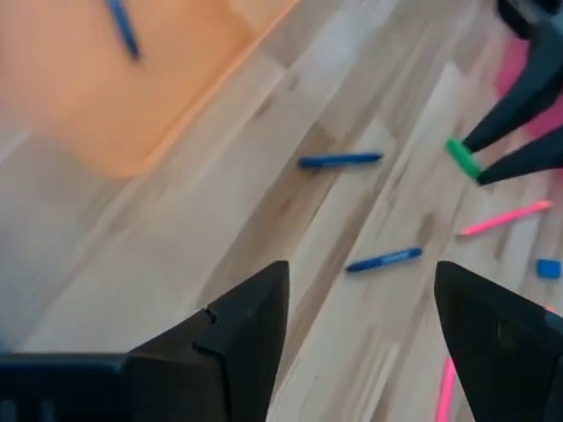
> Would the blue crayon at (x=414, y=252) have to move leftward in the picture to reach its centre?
Yes
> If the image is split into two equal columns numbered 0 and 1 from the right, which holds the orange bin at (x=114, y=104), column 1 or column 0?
Column 1
